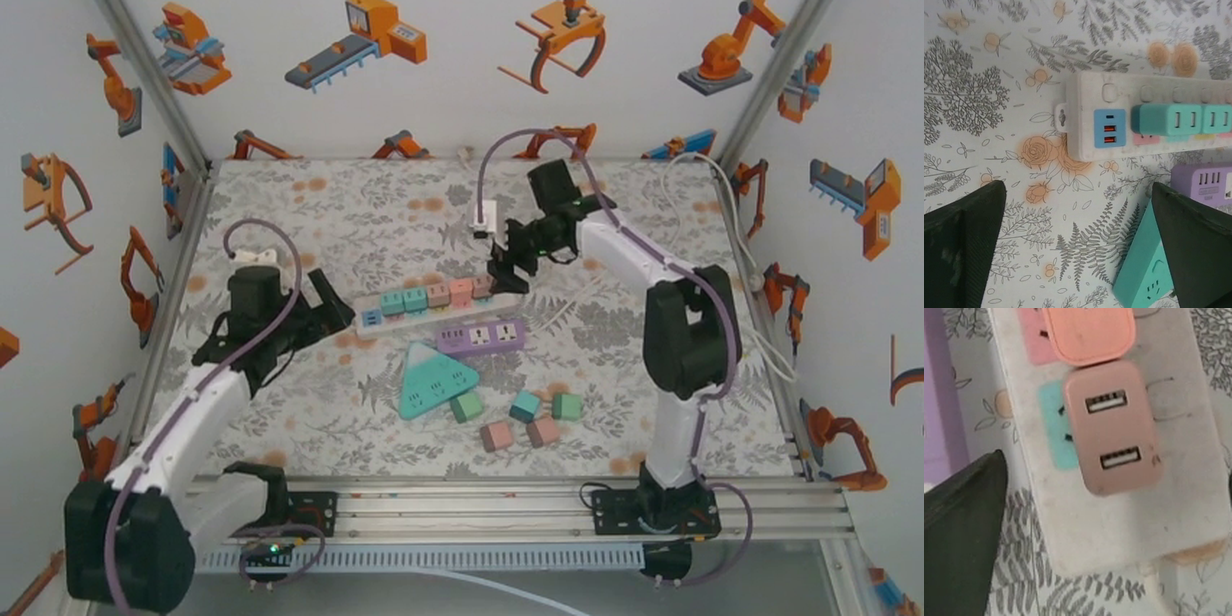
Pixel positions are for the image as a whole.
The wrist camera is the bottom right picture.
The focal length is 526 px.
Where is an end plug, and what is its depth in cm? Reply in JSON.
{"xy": [1112, 427], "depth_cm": 16.8}
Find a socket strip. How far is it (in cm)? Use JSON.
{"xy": [1202, 464], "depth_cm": 21.2}
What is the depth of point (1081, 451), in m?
0.17
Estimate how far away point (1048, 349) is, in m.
0.20
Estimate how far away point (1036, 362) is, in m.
0.20
